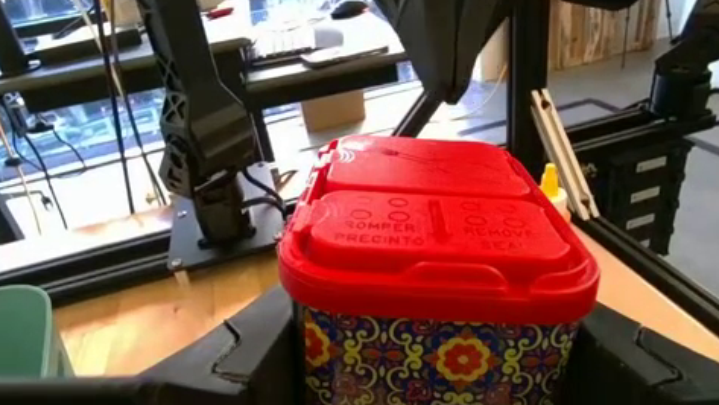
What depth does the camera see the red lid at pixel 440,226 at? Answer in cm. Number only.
7
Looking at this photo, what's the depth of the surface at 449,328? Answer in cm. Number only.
7
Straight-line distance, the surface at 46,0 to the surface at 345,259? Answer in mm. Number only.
3453
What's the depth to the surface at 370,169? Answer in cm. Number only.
9
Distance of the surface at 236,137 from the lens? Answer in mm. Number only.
493
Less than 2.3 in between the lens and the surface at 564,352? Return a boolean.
false
